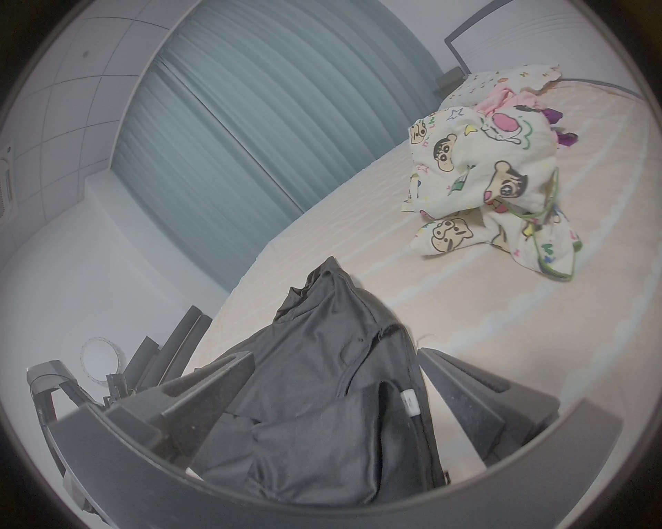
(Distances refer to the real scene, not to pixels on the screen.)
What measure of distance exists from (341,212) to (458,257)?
1.599 feet

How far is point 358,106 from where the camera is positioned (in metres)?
1.079

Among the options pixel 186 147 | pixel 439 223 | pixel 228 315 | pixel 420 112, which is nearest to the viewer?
pixel 439 223

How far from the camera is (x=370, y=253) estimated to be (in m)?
0.303

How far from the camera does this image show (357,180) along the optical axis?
89.5 centimetres

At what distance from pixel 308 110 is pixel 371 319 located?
5.156 feet

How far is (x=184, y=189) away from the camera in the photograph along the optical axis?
1471 mm

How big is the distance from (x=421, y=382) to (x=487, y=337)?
6.3 centimetres

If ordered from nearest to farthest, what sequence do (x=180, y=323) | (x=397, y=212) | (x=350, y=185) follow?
(x=397, y=212)
(x=350, y=185)
(x=180, y=323)

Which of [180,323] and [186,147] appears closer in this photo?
[186,147]

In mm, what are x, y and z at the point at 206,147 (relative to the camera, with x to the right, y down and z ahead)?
(-1147, -1084, 1251)

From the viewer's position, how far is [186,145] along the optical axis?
1216 mm

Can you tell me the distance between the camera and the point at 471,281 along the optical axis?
0.146 metres

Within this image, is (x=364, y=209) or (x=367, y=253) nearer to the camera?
(x=367, y=253)

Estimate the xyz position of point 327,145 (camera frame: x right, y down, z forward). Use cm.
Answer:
(-2.6, -94.9, 126.5)

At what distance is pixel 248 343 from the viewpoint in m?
0.345

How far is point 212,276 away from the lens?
216.0 cm

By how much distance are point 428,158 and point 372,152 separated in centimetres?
130.5

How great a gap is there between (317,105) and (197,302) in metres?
2.475

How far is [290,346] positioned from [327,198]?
3.285ft

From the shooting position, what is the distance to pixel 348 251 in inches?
14.29

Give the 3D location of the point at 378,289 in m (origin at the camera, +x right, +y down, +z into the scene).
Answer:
(0.062, 0.032, 0.230)

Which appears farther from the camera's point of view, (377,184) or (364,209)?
(377,184)
